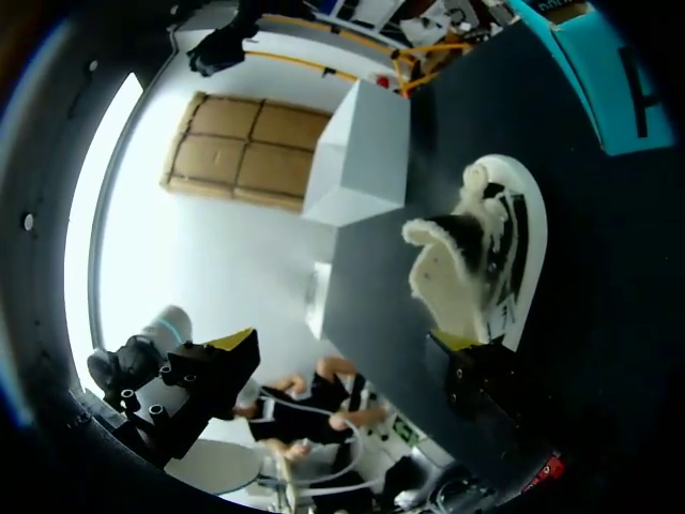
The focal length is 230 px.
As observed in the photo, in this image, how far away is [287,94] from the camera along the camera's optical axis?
1.465 meters

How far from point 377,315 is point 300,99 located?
1767mm

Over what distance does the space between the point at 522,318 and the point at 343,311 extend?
518 millimetres

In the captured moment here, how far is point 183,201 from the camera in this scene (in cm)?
129.4

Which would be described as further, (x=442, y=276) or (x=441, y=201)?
(x=441, y=201)

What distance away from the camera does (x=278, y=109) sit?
4.551 feet

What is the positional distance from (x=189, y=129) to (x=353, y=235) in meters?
1.528

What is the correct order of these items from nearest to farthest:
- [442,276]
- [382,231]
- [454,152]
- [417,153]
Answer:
[442,276] → [454,152] → [417,153] → [382,231]

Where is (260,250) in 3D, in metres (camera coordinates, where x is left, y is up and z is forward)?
(0.563, 0.029, 1.477)

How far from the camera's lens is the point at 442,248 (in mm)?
215

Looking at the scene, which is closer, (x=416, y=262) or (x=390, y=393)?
(x=416, y=262)

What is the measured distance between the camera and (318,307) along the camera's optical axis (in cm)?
135.5

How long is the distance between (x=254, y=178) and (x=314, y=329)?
3.443 feet

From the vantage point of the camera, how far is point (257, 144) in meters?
1.347

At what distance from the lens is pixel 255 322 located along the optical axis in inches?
57.23

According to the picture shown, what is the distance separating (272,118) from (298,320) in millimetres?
1478

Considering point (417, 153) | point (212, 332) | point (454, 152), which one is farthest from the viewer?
point (212, 332)

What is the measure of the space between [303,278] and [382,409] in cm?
110.4

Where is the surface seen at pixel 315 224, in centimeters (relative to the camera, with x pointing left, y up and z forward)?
(20.1, 21.2, 159.5)

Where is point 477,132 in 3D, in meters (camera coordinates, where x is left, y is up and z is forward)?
(-0.201, 0.182, 0.260)

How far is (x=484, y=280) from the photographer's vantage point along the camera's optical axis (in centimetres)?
15.0

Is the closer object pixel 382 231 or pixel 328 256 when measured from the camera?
pixel 382 231

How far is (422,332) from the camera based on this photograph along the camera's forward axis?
0.323 m
